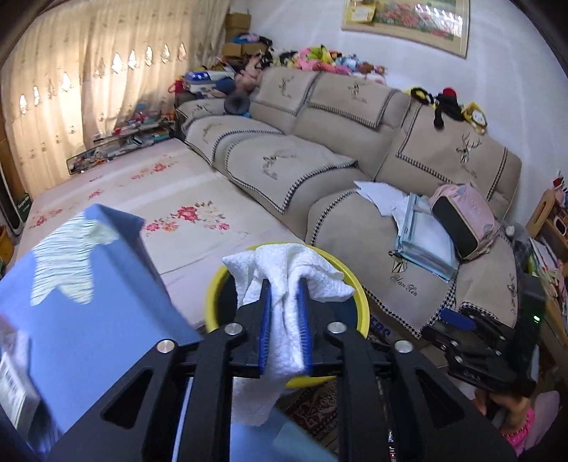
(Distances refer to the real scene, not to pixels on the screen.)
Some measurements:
> I want to know how far point 376,276 is from point 159,85.
2778 millimetres
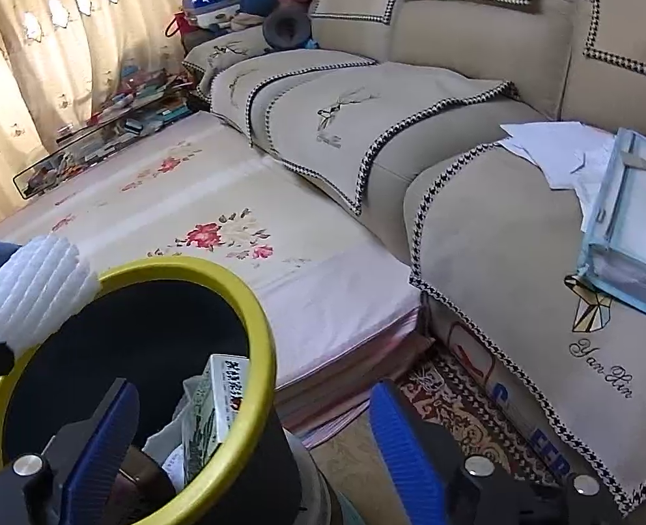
> I want to know how far point 465,332 is from point 18,86.
2880 millimetres
